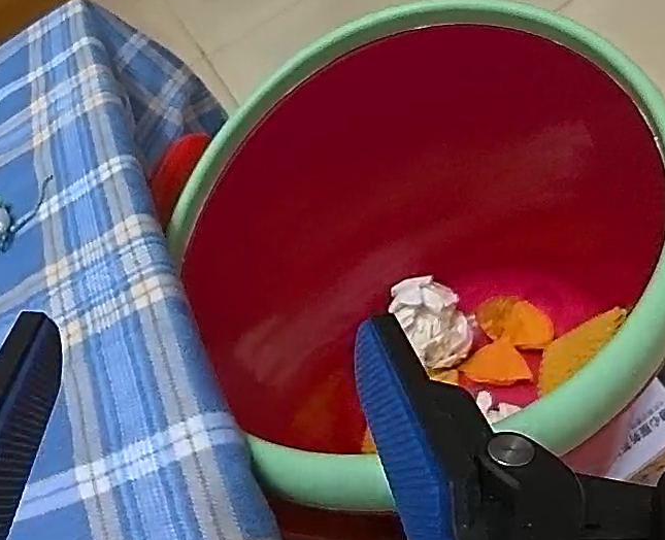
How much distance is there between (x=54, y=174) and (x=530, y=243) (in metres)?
0.310

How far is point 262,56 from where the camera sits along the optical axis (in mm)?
1291

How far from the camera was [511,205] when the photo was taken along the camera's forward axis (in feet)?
1.326

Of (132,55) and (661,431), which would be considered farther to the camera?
(132,55)

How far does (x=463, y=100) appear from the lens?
34.2 centimetres

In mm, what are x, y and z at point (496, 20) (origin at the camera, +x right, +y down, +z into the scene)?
(85, -119, 291)

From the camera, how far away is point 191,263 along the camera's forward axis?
0.309m

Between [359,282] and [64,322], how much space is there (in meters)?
0.237

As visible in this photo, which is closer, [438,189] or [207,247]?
[207,247]

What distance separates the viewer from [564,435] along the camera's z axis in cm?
17.7

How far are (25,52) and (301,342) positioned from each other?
29.5 cm

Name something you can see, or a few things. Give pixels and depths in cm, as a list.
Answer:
- crumpled paper ball (430, 317): 45.0 cm

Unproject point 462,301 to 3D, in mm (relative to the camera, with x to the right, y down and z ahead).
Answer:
(98, 25, 473)

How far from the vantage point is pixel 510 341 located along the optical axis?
0.453 meters

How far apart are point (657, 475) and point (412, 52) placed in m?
0.319

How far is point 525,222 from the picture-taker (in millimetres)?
413

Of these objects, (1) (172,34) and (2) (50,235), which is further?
(1) (172,34)

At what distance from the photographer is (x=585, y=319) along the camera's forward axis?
1.417ft
